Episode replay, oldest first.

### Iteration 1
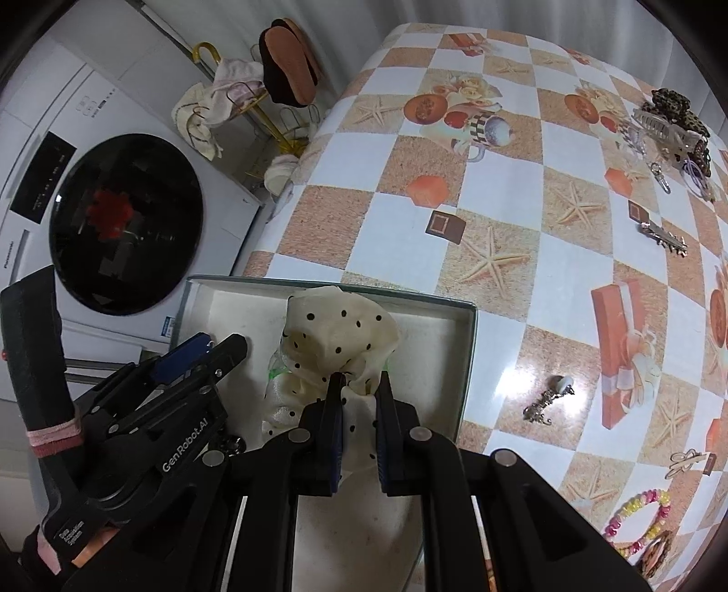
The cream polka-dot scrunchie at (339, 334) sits 10.8 centimeters from the camera.
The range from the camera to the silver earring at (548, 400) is 13.3 centimeters.
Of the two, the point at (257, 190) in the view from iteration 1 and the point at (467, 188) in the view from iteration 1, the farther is the point at (257, 190) in the view from iteration 1.

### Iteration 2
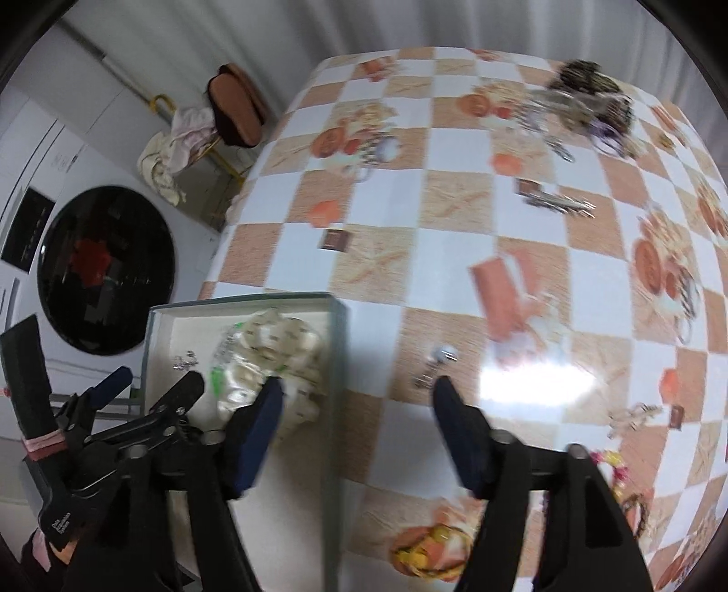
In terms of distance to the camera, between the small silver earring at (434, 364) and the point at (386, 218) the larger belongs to the point at (386, 218).

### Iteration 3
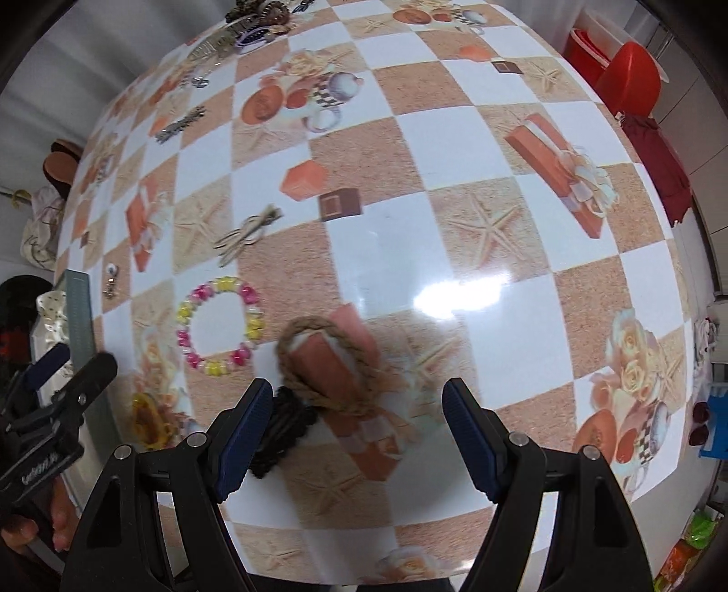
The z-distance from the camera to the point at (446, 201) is 15.1 centimeters.
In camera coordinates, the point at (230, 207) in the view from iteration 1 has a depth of 84.2 centimeters.
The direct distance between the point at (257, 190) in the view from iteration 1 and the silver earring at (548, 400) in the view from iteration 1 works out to 118.5 centimeters.
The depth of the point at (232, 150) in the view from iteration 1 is 95.2 centimeters.
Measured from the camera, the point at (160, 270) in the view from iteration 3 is 18.6 centimeters away.
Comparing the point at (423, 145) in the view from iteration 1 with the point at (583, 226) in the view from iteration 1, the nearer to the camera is the point at (583, 226) in the view from iteration 1.
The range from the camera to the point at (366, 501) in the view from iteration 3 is 14.3 centimeters.
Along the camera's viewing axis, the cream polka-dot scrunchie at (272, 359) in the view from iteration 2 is 17.1 centimeters out.
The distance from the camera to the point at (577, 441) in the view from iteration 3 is 12.1 centimeters.
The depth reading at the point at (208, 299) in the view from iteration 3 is 17.3 centimeters.
